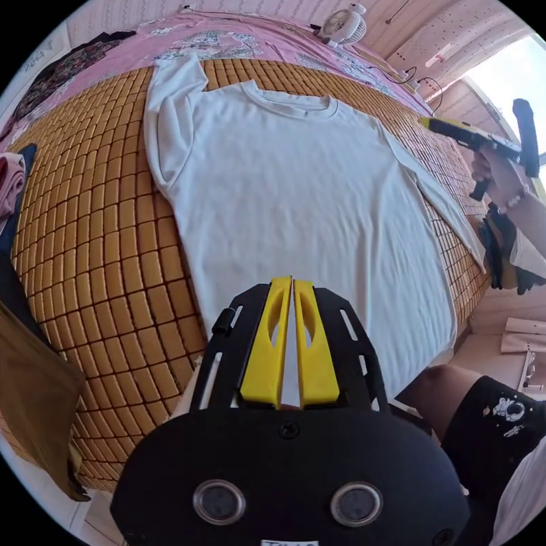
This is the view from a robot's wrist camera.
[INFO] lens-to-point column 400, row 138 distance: 41.4 cm
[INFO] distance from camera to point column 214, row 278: 21.6 cm
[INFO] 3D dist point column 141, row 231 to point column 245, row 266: 13.8 cm
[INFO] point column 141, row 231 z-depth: 20.5 cm
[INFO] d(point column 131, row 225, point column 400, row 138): 68.3 cm
